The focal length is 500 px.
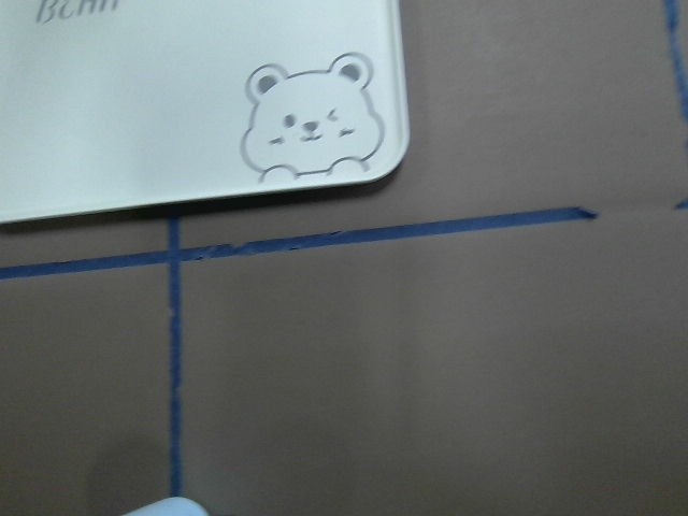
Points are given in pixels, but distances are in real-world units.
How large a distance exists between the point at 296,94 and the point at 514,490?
337mm

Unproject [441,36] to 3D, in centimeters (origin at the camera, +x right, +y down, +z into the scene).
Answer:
(7.6, -17.5, 39.4)

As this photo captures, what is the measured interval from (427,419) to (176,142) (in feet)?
0.96

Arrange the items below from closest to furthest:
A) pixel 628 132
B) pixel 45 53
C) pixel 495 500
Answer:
pixel 495 500
pixel 628 132
pixel 45 53

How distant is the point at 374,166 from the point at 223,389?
0.676 feet

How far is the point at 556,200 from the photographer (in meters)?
0.37

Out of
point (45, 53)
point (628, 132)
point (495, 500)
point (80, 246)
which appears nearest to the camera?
point (495, 500)

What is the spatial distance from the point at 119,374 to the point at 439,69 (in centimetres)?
34.6

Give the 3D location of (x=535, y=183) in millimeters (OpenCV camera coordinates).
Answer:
(142, -54, 369)

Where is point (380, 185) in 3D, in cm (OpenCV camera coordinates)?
(2.7, -5.5, 38.3)

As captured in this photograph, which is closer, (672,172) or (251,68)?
(672,172)

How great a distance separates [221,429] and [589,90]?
14.79 inches

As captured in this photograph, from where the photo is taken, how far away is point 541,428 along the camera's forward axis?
347 millimetres

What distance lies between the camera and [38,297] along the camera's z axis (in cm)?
40.4

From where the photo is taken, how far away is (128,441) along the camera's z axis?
1.245 feet

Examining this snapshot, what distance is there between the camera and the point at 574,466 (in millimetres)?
341

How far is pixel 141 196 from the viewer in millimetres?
402

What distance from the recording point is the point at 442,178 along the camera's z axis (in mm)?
378

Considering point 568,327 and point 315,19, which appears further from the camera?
point 315,19

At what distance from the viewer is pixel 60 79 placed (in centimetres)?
43.0

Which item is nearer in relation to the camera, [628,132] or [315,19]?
[628,132]

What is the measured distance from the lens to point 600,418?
1.126ft

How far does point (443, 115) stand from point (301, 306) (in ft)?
0.60
